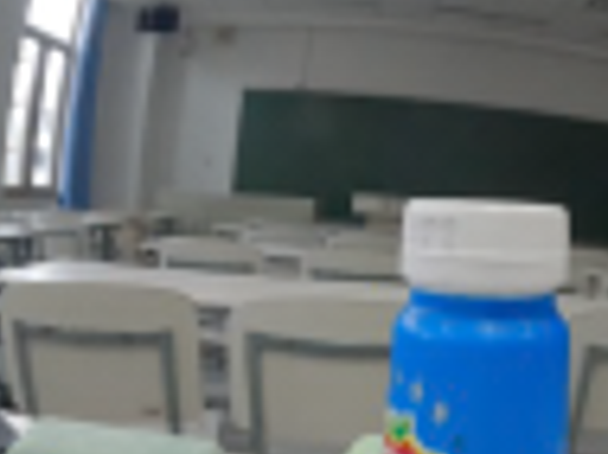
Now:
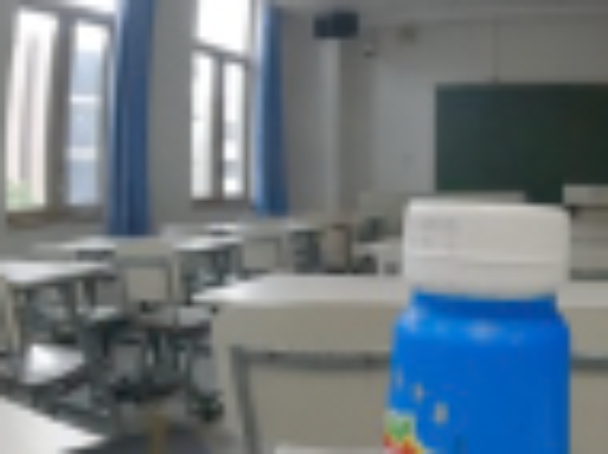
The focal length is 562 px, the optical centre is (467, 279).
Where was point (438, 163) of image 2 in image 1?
[237, 165]
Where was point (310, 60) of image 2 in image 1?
[128, 53]
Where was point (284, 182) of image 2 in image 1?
[89, 175]
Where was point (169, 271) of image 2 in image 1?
out of view
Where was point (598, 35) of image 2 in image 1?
[408, 50]
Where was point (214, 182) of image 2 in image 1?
[24, 171]
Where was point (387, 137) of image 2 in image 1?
[191, 136]
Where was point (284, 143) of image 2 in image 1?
[93, 136]
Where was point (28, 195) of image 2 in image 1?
out of view
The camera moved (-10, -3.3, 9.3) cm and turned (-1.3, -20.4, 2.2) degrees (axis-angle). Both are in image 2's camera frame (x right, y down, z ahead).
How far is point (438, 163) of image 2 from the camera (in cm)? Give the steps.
In image 1: (237, 165)
Lens distortion: too large to triangulate
Depth ≈ 599.9 cm
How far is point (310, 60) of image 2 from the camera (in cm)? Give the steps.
In image 1: (128, 53)
Lens distortion: too large to triangulate
Depth ≈ 582.9 cm
